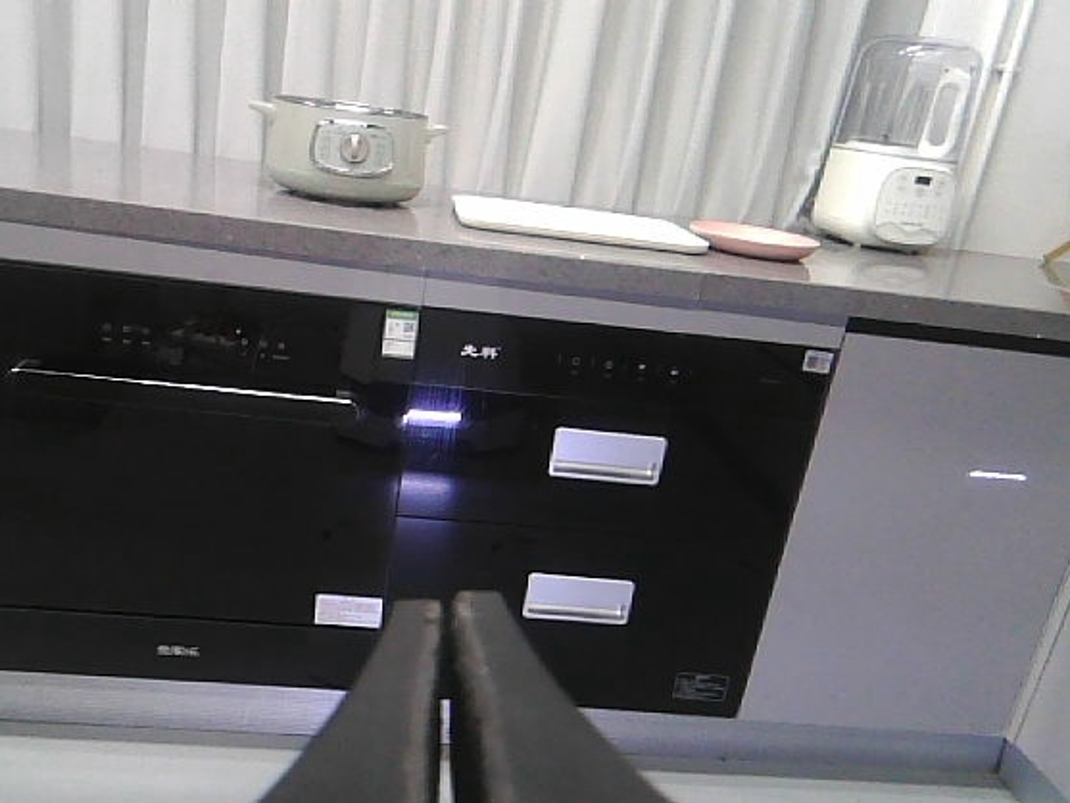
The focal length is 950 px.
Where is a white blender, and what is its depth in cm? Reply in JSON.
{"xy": [886, 193], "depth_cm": 165.9}
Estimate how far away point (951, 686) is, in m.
1.54
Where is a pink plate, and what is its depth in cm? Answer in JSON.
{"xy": [757, 248], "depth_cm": 140.0}
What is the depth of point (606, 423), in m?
1.33
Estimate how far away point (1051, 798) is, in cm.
151.1
